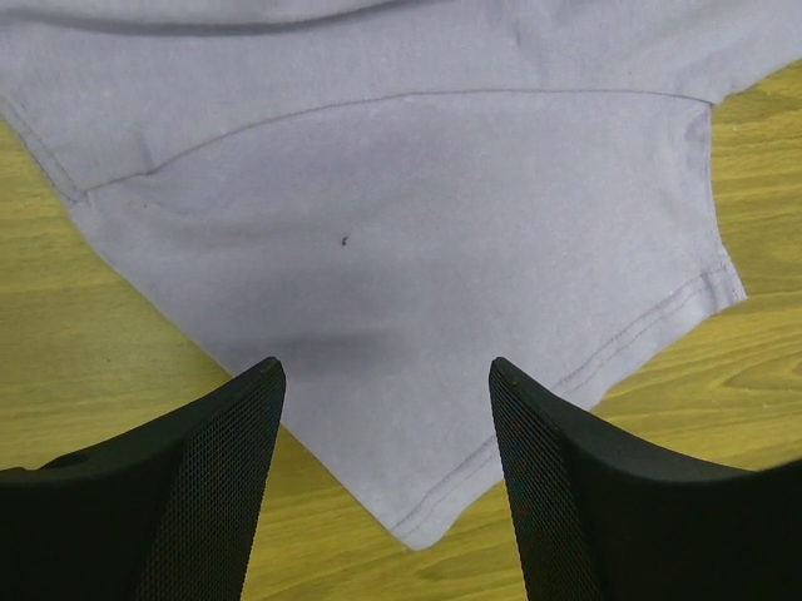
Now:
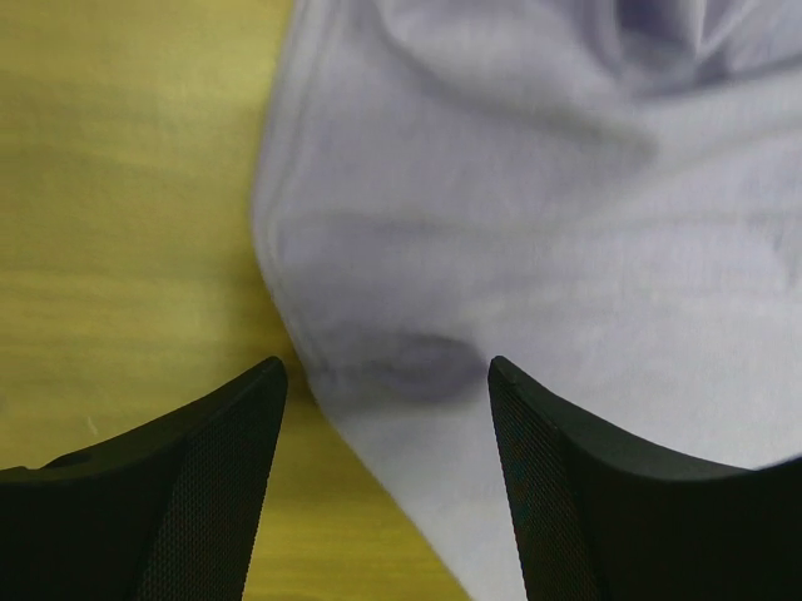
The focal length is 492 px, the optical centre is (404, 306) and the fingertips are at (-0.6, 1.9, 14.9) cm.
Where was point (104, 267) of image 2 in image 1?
out of view
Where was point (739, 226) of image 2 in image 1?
[479, 15]
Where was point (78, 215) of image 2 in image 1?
out of view
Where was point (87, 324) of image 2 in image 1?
out of view
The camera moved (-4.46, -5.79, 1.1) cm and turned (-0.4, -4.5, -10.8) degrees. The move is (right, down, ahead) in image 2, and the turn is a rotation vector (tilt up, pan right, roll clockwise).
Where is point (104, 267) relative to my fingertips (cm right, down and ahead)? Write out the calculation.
Match in image 1: out of view, so can't triangulate
Estimated depth: about 13.7 cm
Right of the camera = (x - centre x) * depth / focal length = (104 - 404) * 13.7 / 492 = -8.4 cm
Down from the camera = (y - centre y) * depth / focal length = (267 - 306) * 13.7 / 492 = -1.1 cm
From the fingertips = (right, down, depth) - fingertips = (-8.4, -1.1, 13.7) - (-0.6, 1.9, 14.9) = (-7.8, -3.0, -1.2) cm
If I closed now, would that point be between the fingertips? no
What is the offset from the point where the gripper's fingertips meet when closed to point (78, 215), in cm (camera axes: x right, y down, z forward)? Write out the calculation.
Match in image 1: out of view, so can't triangulate
Estimated depth: about 13.2 cm
Right of the camera: about -8.9 cm
Down from the camera: about -2.5 cm
From the fingertips = (right, down, depth) - fingertips = (-8.9, -2.5, 13.2) - (-0.6, 1.9, 14.9) = (-8.3, -4.4, -1.7) cm
If I closed now, would that point be between the fingertips? no
